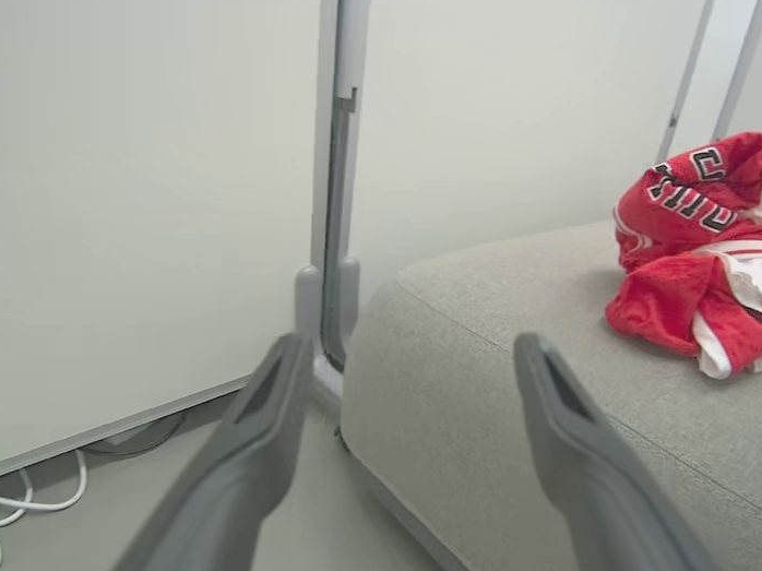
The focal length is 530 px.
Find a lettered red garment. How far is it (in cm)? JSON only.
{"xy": [724, 293], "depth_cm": 42.2}
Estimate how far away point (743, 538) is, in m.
0.34
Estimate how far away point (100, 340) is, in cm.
65.0
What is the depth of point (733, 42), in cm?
137.1
